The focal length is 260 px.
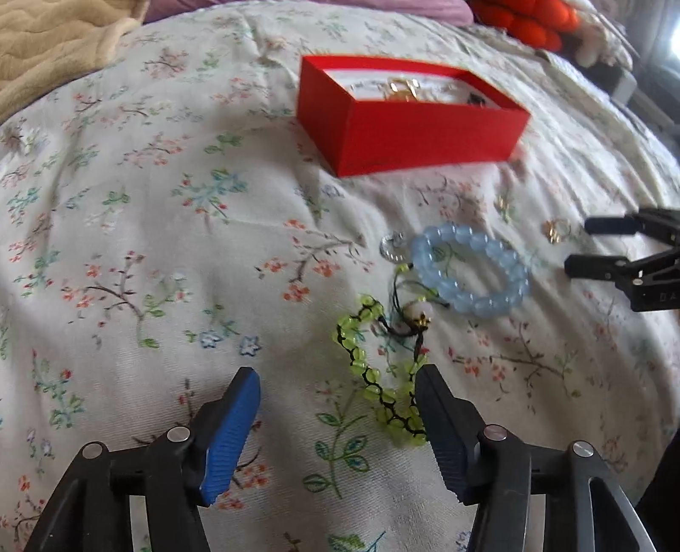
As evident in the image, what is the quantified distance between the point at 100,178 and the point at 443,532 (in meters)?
0.290

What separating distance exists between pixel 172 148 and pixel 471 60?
19.29 inches

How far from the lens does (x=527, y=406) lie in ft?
0.414

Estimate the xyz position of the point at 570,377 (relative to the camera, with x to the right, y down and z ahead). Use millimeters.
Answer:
(127, 51, 131)

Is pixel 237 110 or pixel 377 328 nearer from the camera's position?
pixel 377 328

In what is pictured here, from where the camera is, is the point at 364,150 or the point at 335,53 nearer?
the point at 364,150

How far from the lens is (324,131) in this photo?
0.628 feet

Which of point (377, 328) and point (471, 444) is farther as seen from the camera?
point (377, 328)

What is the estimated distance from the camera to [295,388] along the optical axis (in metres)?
0.118

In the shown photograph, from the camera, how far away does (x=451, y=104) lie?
0.170 m

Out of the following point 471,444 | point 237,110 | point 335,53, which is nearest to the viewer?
point 471,444

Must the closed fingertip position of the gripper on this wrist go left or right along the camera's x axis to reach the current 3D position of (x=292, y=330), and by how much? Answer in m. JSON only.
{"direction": "left", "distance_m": 0.020}

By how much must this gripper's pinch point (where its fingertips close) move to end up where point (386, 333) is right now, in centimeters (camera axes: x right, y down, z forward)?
(2.1, -1.3, 0.7)

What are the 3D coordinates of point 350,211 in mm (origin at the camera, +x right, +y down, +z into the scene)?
(6, -42, 172)

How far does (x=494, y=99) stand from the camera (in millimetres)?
230

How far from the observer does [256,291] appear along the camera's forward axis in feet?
0.450

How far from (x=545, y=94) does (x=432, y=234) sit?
50.8 cm

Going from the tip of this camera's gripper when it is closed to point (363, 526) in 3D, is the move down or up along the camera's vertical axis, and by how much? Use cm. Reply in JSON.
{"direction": "down", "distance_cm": 5.5}

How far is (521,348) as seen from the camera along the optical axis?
5.66 inches

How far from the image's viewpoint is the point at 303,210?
0.166m

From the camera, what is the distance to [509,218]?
0.202 metres

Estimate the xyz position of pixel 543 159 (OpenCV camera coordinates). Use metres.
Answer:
(0.215, -0.133, 0.258)

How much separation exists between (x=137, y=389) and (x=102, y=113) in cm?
29.6

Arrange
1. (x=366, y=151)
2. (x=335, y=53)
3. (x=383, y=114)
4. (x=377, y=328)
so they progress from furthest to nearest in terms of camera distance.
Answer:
(x=335, y=53)
(x=366, y=151)
(x=383, y=114)
(x=377, y=328)

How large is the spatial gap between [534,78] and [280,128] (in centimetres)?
54.1

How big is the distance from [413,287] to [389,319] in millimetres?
25

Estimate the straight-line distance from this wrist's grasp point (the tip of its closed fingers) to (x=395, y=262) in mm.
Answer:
63
